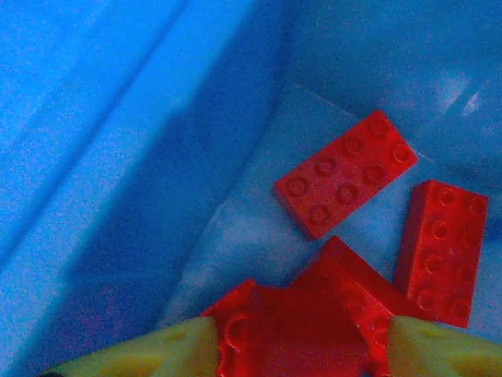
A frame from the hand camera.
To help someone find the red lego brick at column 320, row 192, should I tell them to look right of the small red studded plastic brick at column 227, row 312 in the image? yes
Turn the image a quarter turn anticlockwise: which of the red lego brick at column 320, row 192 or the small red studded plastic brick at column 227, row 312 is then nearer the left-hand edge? the red lego brick
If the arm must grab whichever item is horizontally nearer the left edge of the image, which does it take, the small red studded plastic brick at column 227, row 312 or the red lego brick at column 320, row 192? the small red studded plastic brick
